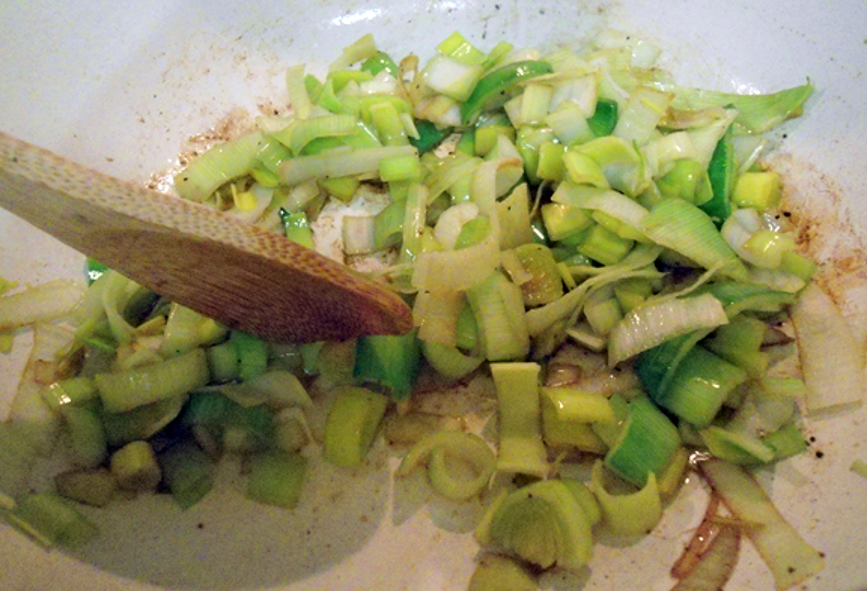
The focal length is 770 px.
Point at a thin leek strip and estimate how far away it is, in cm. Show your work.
Pixel: (747, 104)
Opposite edges: (663, 87), (803, 107)
Apparent span = √((803 − 663)² + (107 − 87)²) = 141 px
Actual span ≈ 4.4 cm
Depth = focal length × actual span / apparent span = 770 × 4.4 / 141 = 24.0 cm
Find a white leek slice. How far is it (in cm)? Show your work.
Pixel: (339, 163)
Opposite edges: (280, 173), (416, 151)
Apparent span = √((416 − 280)² + (173 − 151)²) = 138 px
Actual span ≈ 4.5 cm
Depth = focal length × actual span / apparent span = 770 × 4.5 / 138 = 25.1 cm
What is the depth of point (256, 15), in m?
0.277
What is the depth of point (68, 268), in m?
0.247
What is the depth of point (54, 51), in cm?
25.3
